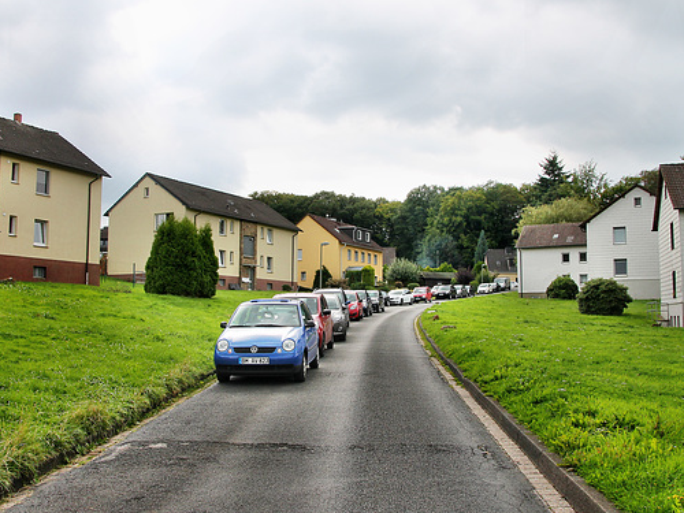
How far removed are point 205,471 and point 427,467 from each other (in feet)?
7.08

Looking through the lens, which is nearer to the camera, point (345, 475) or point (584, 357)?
point (345, 475)

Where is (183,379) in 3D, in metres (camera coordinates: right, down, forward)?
(-2.76, 2.15, 11.38)

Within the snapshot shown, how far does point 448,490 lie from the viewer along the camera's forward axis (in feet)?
18.6

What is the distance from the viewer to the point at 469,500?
17.8ft

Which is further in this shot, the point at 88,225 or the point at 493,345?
the point at 88,225

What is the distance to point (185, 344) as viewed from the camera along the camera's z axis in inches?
624

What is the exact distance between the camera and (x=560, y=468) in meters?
5.94

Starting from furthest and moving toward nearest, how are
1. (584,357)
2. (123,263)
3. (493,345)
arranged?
(123,263), (493,345), (584,357)

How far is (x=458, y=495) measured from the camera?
553cm

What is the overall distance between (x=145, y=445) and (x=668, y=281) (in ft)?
104

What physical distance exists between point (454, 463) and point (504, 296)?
5360cm

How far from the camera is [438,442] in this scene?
7.55 metres

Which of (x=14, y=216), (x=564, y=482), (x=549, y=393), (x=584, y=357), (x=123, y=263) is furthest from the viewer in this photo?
(x=123, y=263)

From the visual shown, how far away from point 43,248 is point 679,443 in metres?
34.4

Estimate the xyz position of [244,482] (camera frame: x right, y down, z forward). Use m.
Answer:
(-0.88, 2.04, 5.89)

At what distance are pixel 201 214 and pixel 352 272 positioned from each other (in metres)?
24.0

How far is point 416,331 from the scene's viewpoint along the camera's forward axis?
1063 inches

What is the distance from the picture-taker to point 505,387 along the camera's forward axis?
10.0m

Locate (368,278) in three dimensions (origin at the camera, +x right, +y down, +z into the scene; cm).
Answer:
(284, 234, 6972)

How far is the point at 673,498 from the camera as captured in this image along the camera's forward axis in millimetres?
4493

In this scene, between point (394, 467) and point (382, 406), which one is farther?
point (382, 406)

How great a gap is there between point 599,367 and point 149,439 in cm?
821
